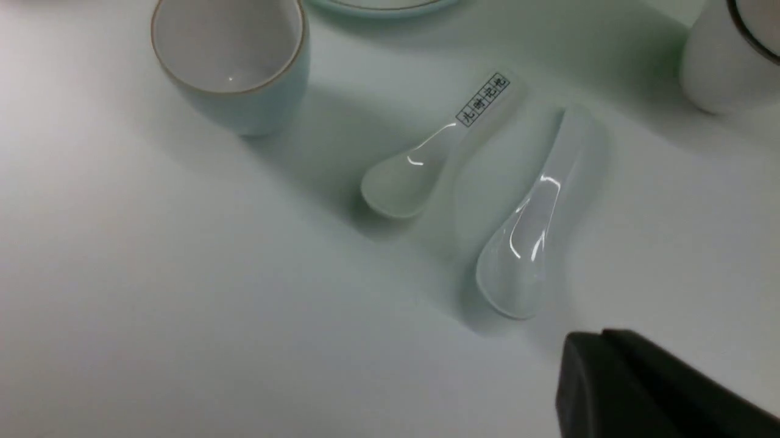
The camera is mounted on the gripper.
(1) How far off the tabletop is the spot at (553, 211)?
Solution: 0.0 inches.
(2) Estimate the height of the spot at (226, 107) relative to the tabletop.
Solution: 2.5 inches.
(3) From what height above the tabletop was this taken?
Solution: 12.1 inches.
